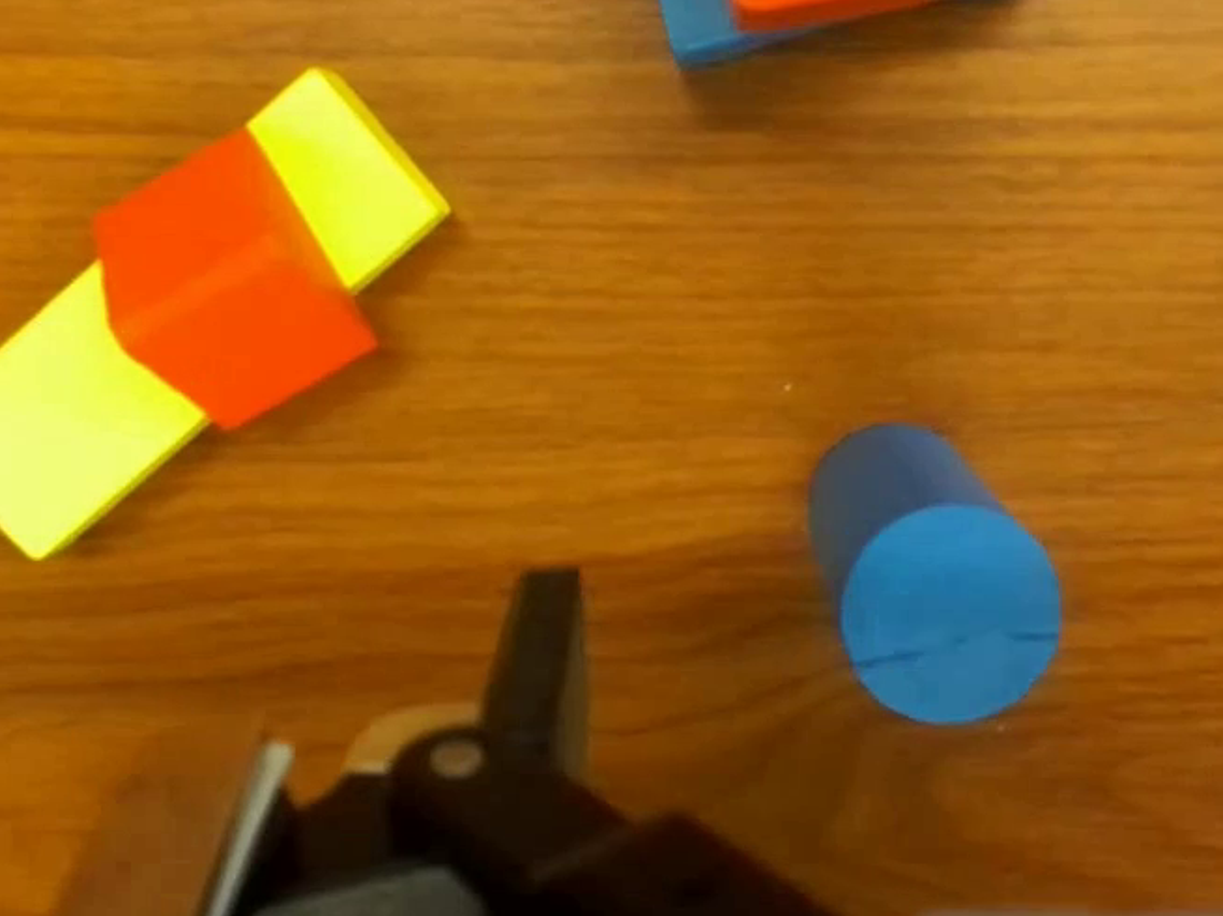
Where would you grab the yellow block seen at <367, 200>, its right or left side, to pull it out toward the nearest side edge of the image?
left
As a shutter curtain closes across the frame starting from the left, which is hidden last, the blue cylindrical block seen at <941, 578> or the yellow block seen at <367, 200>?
the blue cylindrical block
